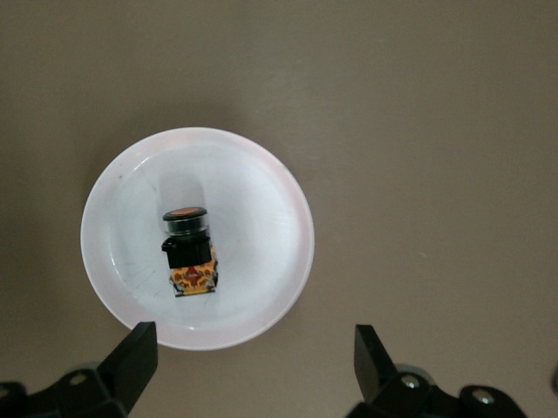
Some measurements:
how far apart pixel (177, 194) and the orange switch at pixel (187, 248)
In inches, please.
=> Estimated: 1.9 inches.
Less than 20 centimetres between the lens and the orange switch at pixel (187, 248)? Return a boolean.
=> False
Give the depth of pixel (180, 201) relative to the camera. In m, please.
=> That's 0.278 metres.
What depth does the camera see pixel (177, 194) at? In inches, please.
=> About 10.9 inches from the camera.
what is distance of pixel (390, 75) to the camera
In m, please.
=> Pixel (390, 75) sits about 0.285 metres away.
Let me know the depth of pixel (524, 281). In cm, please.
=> I'd estimate 32.6 centimetres.
